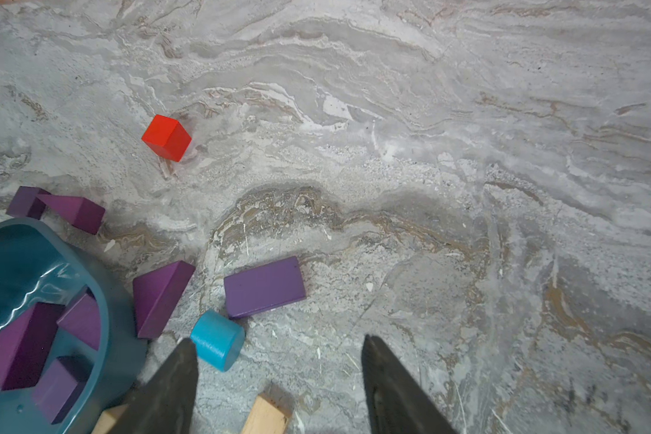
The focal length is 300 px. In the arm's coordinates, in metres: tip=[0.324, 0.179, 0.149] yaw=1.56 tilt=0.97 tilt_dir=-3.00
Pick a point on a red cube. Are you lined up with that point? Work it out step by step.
Red cube: pixel (166, 137)
Where the gripper would land if lowered straight down: (324, 354)
Gap right in the image ≈ -0.141 m
Gap up in the image ≈ 0.172 m
Image right, in the arm's axes = (cos(yaw), sin(yaw)) = (cos(1.56), sin(1.56)) = (0.011, 1.000)
Image up, in the arm's axes = (-sin(yaw), cos(yaw)) = (-1.000, 0.011)
Move = gap right × image right + gap up × image up = -0.141 × (0.011, 1.000) + 0.172 × (-1.000, 0.011) = (-0.174, -0.139) m
Target = tip + move = (0.324, 0.179) + (-0.174, -0.139) = (0.150, 0.040) m
Distance to move = √((-0.174)² + (-0.139)²) = 0.223 m
Lined up (within 0.02 m)? 0.223 ≥ 0.02, so no
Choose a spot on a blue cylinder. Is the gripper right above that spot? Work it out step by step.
Blue cylinder: pixel (216, 333)
Where the gripper would land if lowered straight down: (324, 354)
Gap right in the image ≈ -0.072 m
Gap up in the image ≈ 0.011 m
Image right, in the arm's axes = (cos(yaw), sin(yaw)) = (cos(1.56), sin(1.56)) = (0.011, 1.000)
Image up, in the arm's axes = (-sin(yaw), cos(yaw)) = (-1.000, 0.011)
Move = gap right × image right + gap up × image up = -0.072 × (0.011, 1.000) + 0.011 × (-1.000, 0.011) = (-0.012, -0.072) m
Target = tip + move = (0.324, 0.179) + (-0.012, -0.072) = (0.312, 0.107) m
Distance to move = √((-0.012)² + (-0.072)²) = 0.073 m
Lined up (within 0.02 m)? 0.073 ≥ 0.02, so no
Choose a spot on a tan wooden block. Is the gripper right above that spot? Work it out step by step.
Tan wooden block: pixel (263, 430)
Where the gripper would land if lowered straight down: (324, 354)
Gap right in the image ≈ -0.040 m
Gap up in the image ≈ -0.041 m
Image right, in the arm's axes = (cos(yaw), sin(yaw)) = (cos(1.56), sin(1.56)) = (0.011, 1.000)
Image up, in the arm's axes = (-sin(yaw), cos(yaw)) = (-1.000, 0.011)
Move = gap right × image right + gap up × image up = -0.040 × (0.011, 1.000) + (-0.041) × (-1.000, 0.011) = (0.041, -0.040) m
Target = tip + move = (0.324, 0.179) + (0.041, -0.040) = (0.365, 0.139) m
Distance to move = √(0.041² + (-0.040)²) = 0.057 m
Lined up (within 0.02 m)? 0.057 ≥ 0.02, so no
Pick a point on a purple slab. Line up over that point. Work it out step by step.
Purple slab: pixel (266, 287)
Where the gripper would land if lowered straight down: (324, 354)
Gap right in the image ≈ -0.040 m
Gap up in the image ≈ 0.042 m
Image right, in the arm's axes = (cos(yaw), sin(yaw)) = (cos(1.56), sin(1.56)) = (0.011, 1.000)
Image up, in the arm's axes = (-sin(yaw), cos(yaw)) = (-1.000, 0.011)
Move = gap right × image right + gap up × image up = -0.040 × (0.011, 1.000) + 0.042 × (-1.000, 0.011) = (-0.042, -0.040) m
Target = tip + move = (0.324, 0.179) + (-0.042, -0.040) = (0.282, 0.139) m
Distance to move = √((-0.042)² + (-0.040)²) = 0.058 m
Lined up already (within 0.02 m)? 0.058 ≥ 0.02, so no
